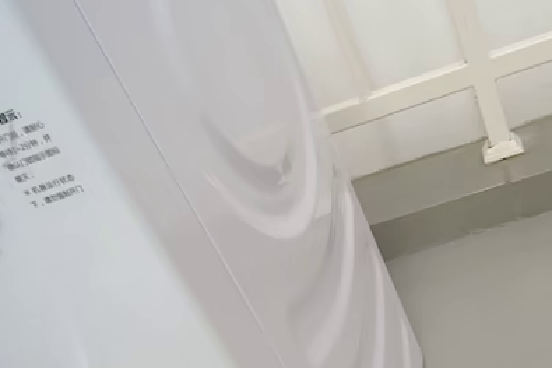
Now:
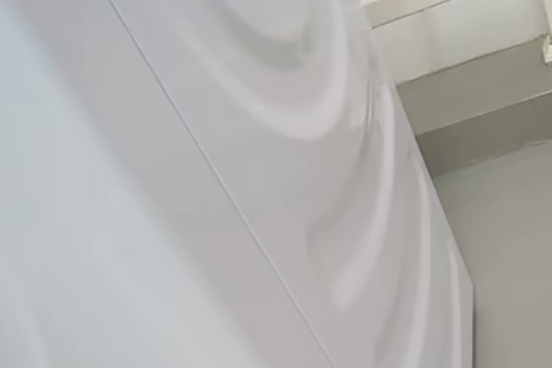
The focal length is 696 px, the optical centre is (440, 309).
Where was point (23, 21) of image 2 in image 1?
[113, 175]
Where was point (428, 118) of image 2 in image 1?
[381, 211]
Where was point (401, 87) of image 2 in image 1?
[357, 182]
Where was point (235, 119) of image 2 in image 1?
[239, 228]
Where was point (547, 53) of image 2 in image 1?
[485, 155]
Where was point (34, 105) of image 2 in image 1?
[114, 227]
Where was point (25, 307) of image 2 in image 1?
[84, 365]
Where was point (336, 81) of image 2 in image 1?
[309, 191]
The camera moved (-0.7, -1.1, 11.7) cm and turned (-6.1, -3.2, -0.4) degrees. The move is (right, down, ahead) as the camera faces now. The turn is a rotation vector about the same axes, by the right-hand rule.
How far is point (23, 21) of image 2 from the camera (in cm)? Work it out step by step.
Same point in image 1: (113, 175)
Lens distortion: too large to triangulate
Estimated depth ~ 21.1 cm
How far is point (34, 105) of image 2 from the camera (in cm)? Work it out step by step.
Same point in image 1: (114, 227)
Lens distortion: too large to triangulate
Estimated depth ~ 22.4 cm
